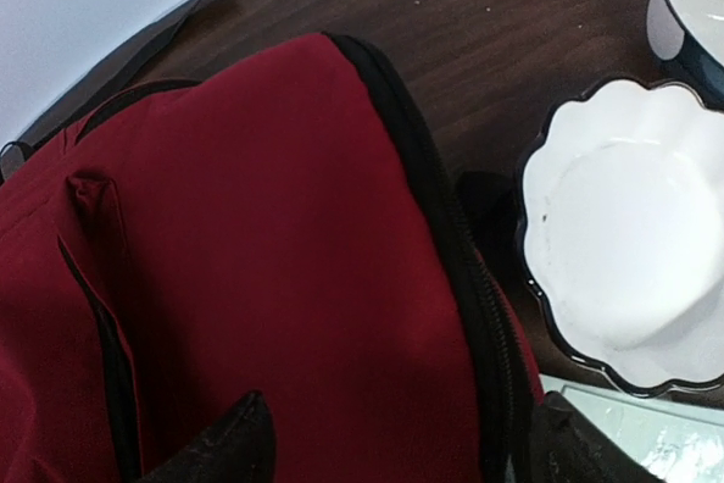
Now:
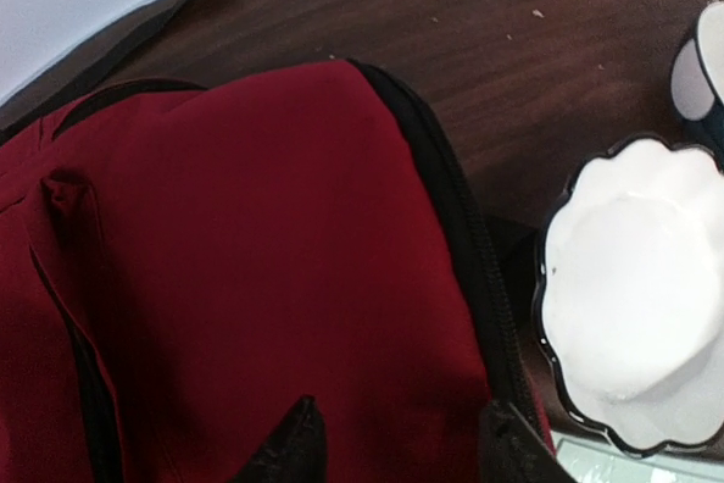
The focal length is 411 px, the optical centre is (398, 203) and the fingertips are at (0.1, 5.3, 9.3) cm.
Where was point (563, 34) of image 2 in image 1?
[542, 1]
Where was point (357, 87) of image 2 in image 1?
[329, 57]
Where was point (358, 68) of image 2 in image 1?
[331, 39]
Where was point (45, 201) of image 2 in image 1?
[70, 197]
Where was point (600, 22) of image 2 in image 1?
out of view
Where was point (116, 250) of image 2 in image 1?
[135, 235]
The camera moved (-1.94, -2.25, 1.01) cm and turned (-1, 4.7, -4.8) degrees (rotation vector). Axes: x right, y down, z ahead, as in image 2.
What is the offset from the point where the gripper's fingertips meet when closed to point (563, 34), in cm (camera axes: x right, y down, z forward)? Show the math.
In image 1: (542, 1)
Lens distortion: large, but it has little effect on this depth
Without the rotation = (542, 1) rotated by (1, -4.7, 4.8) degrees = (522, 9)
Shift in x = 522 − 563 = -41 px
Pixels from centre = 522 − 398 = 124 px
Depth = (focal length × move right − pixels from centre × move ahead) ÷ shift = (411 × (-1.94) − 124 × 1.01) ÷ (-41) = (-797.34 − 125.24) ÷ (-41) = -922.58 ÷ (-41) = 22.5 cm
Right of the camera ≈ 10.2 cm
Down from the camera ≈ -10.4 cm
Offset = (right, down, depth) − fingertips = (10.2, -10.4, 22.5) − (0.1, 5.3, 9.3) = (10.1, -15.7, 13.2) cm
Is that point where the fingertips would close? no
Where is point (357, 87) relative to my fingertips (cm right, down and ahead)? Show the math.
In image 1: (329, 57)
Lens distortion: too large to triangulate
Depth by eye ≈ 12.8 cm
Right of the camera = (x − centre x) × depth ÷ focal length = (357 − 398) × 12.8 ÷ 411 = -1.3 cm
Down from the camera = (y − centre y) × depth ÷ focal length = (87 − 203) × 12.8 ÷ 411 = -3.6 cm
Offset = (right, down, depth) − fingertips = (-1.3, -3.6, 12.8) − (0.1, 5.3, 9.3) = (-1.4, -8.9, 3.5) cm
Is that point where the fingertips would close? no
